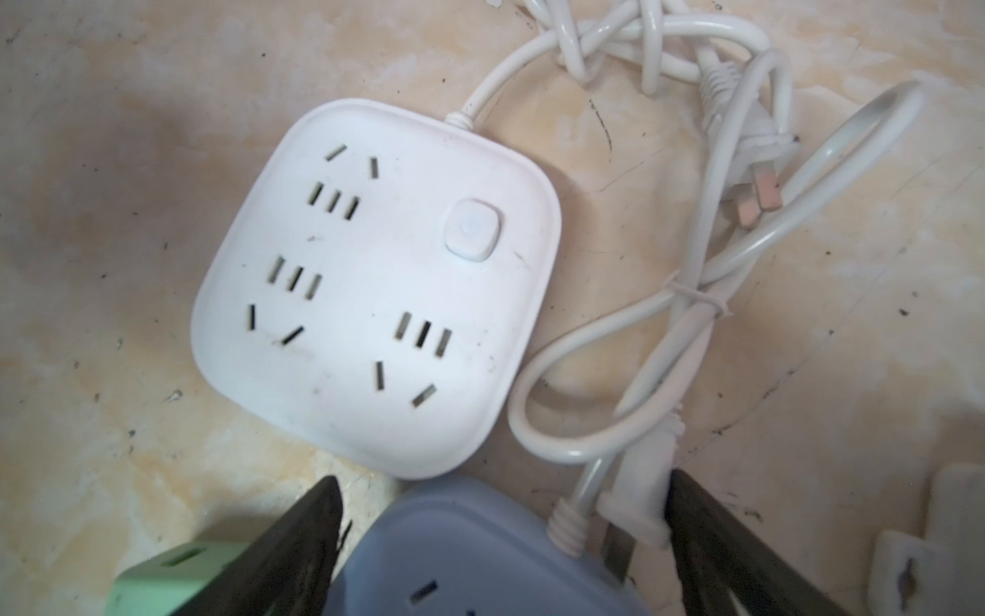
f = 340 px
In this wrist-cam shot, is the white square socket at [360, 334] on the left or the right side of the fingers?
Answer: left
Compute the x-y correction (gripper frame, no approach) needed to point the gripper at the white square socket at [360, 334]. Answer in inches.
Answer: left by 1.5 and up by 1.4
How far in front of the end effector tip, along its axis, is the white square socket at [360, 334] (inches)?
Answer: 0.9
